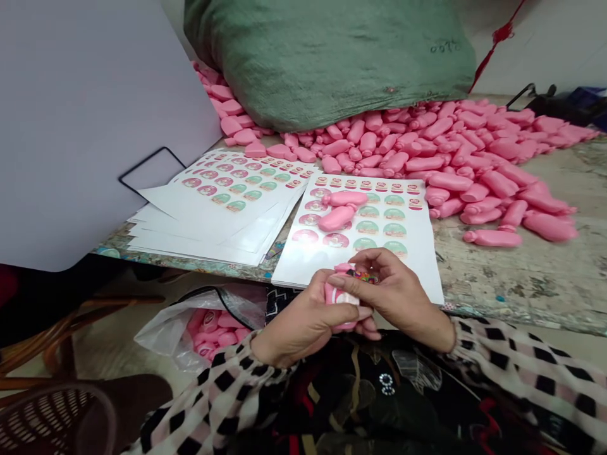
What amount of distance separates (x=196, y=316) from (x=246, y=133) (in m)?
0.676

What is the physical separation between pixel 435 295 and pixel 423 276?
0.037 meters

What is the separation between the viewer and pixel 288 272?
310mm

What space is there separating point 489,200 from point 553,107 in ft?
1.835

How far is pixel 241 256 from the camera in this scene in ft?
1.187

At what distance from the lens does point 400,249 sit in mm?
316

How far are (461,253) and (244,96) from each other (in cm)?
73.7

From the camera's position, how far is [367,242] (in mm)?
332

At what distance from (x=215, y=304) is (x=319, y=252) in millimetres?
258

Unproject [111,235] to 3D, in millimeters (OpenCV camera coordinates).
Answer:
(-368, 20, 427)

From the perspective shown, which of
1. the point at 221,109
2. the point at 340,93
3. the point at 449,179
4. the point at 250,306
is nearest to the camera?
the point at 449,179

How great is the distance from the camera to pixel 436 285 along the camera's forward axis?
274 mm

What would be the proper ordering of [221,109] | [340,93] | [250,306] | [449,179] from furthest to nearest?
1. [221,109]
2. [340,93]
3. [250,306]
4. [449,179]

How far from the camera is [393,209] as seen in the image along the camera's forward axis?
372mm

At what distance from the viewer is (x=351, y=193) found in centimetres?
38.6

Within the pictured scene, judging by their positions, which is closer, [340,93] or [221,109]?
[340,93]

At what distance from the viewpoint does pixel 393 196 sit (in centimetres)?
39.3

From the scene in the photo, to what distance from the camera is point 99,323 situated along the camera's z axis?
105.2 cm

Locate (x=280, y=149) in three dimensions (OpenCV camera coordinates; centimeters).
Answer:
(-5.9, -28.4, 55.1)

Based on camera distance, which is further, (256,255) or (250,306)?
(250,306)

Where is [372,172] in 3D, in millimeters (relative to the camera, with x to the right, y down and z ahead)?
(165, -174, 454)

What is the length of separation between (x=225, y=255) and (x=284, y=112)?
483 millimetres

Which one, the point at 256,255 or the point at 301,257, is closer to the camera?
the point at 301,257
